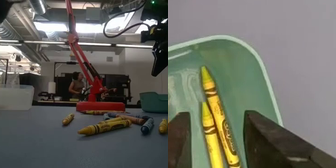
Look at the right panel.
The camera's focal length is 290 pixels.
From where the picture was taken, the point at <207, 12> is about 227 millimeters away.
The real-world distance between the point at <299, 4> and the point at <328, 159> is approximately 210 millimeters.
The point at <328, 159> has a depth from the camera of 76 millimeters.
The camera sees the point at <209, 12> at a depth of 228 millimeters.
Comparing how far the point at <312, 163> and the point at <226, 17> are from the camera, the nearer is the point at <312, 163>.
Seen from the camera, the point at <235, 98> lies at a depth of 213 millimeters.
